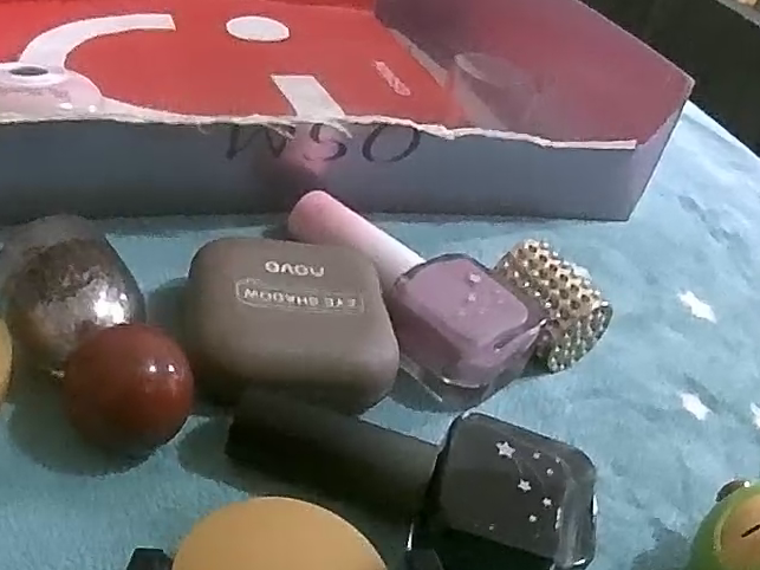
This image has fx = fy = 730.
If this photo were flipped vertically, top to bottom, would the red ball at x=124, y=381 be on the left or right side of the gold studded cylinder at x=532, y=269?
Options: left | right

left

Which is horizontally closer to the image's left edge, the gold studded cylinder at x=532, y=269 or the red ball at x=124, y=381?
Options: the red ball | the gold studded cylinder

the red ball

